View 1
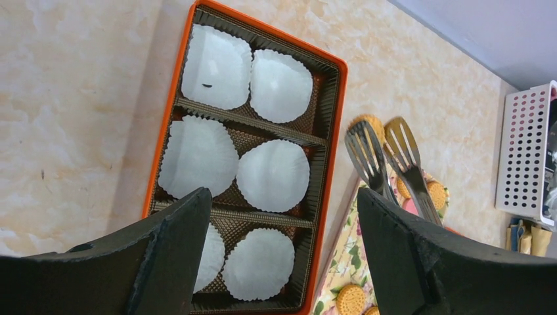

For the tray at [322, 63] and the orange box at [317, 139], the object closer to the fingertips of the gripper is the orange box.
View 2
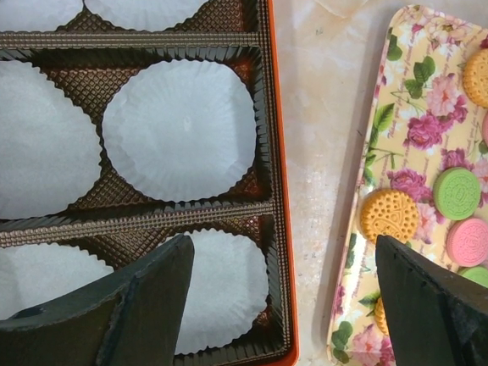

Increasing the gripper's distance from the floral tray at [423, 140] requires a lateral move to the left.
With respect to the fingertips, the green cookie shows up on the right side of the frame.
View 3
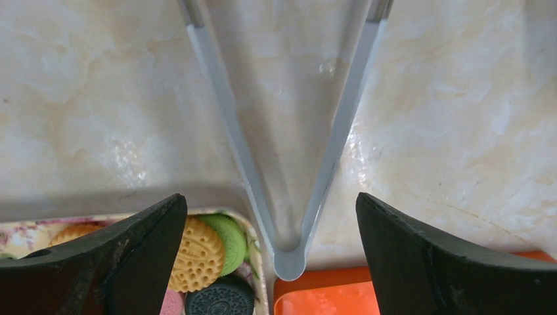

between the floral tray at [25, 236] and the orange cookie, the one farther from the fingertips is the floral tray.
